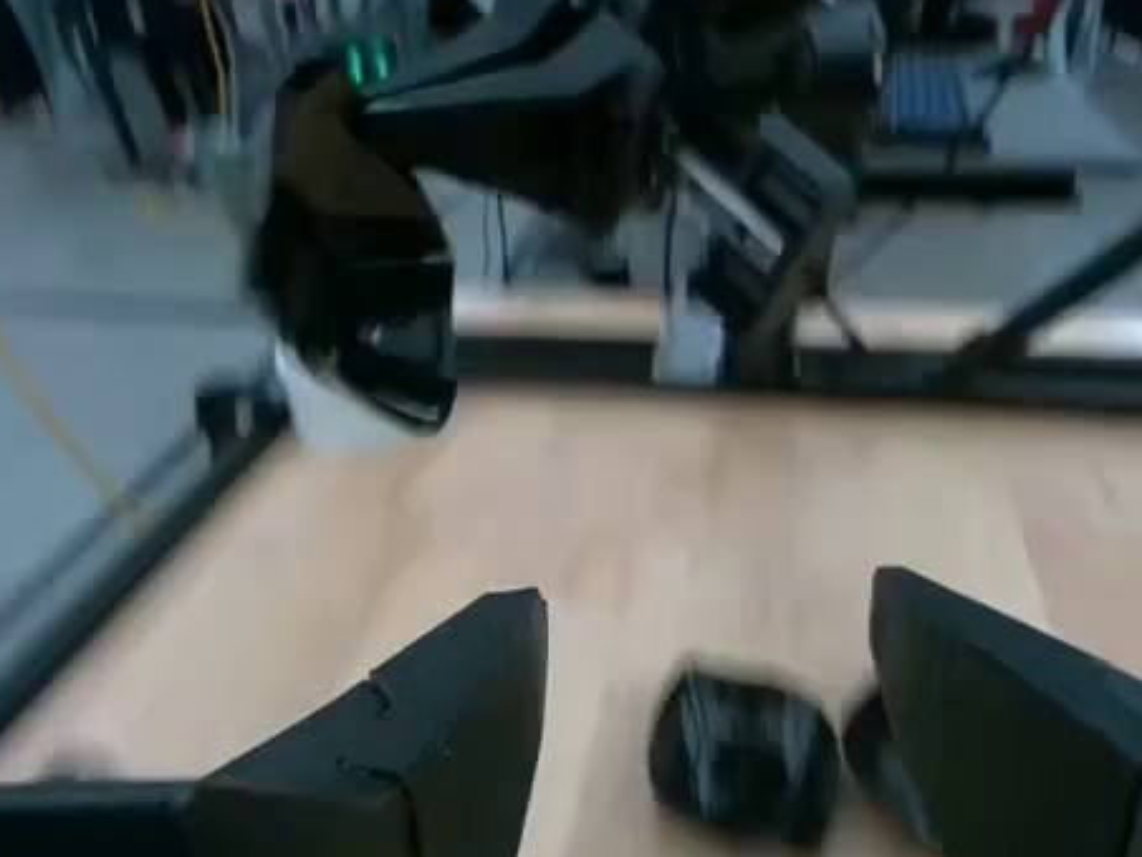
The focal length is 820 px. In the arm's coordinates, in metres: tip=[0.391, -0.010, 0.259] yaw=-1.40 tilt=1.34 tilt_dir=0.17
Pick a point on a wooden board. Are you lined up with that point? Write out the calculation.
Wooden board: pixel (701, 519)
Where the gripper would land if it went straight down: below the picture
Gap right in the picture ≈ 0.033 m
Gap up in the picture ≈ 0.349 m
Picture right, in the arm's axes = (cos(yaw), sin(yaw)) = (cos(-1.40), sin(-1.40)) = (0.170, -0.985)
Picture up, in the arm's axes = (-sin(yaw), cos(yaw)) = (0.985, 0.170)
Move = gap right × picture right + gap up × picture up = 0.033 × (0.170, -0.985) + 0.349 × (0.985, 0.170) = (0.349, 0.027) m
Target = tip + move = (0.391, -0.010) + (0.349, 0.027) = (0.740, 0.017) m
Length of the move = √(0.349² + 0.027²) = 0.350 m
Lined up (within 0.02 m)? 0.350 ≥ 0.02, so no
